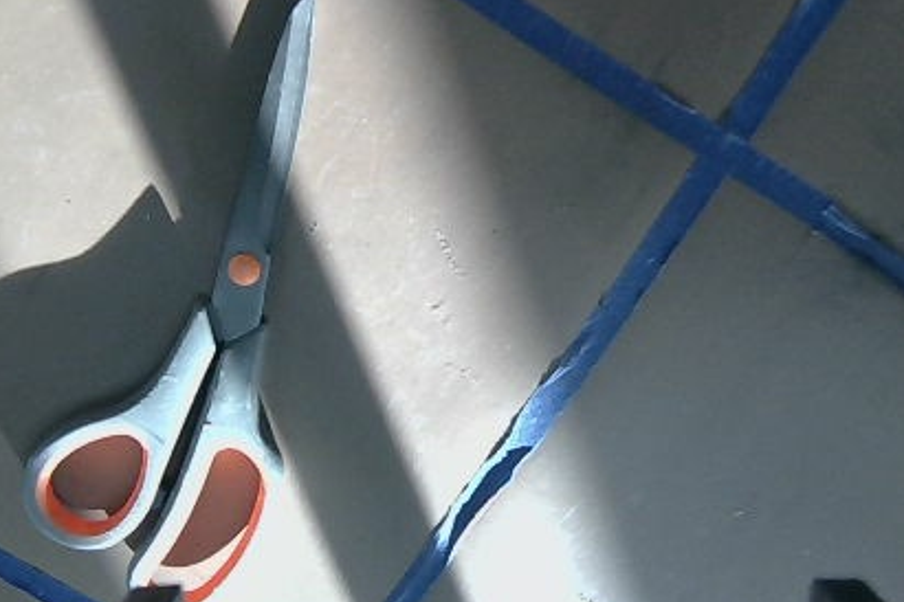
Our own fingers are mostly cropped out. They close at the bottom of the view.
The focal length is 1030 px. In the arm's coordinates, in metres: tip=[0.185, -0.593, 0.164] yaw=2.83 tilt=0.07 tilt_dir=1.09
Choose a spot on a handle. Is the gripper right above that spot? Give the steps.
Handle: pixel (93, 477)
Going straight down, the gripper lands at: (478, 324)
Error right in the picture: about -0.122 m
Error up in the picture: about -0.048 m
Picture right, in the arm's axes = (cos(yaw), sin(yaw)) = (cos(2.83), sin(2.83)) = (-0.952, 0.307)
Picture up, in the arm's axes = (-sin(yaw), cos(yaw)) = (-0.307, -0.952)
Move = error right * picture right + error up * picture up = -0.122 * (-0.952, 0.307) + (-0.048) * (-0.307, -0.952) = (0.131, 0.008) m
New position = tip + move = (0.185, -0.593) + (0.131, 0.008) = (0.316, -0.585) m
Distance to move = sqrt(0.131^2 + 0.008^2) = 0.131 m
Lined up (within 0.02 m)? 0.131 >= 0.02, so no
